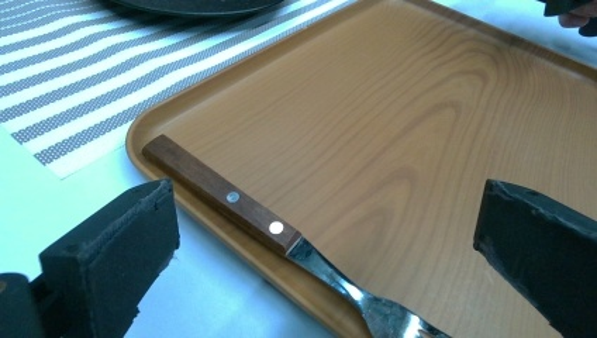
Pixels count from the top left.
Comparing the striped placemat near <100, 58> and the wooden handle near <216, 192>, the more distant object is the striped placemat.
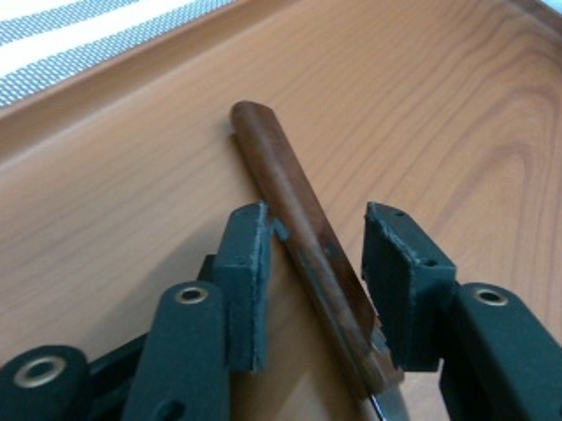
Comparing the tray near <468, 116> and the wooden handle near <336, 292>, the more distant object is the tray.
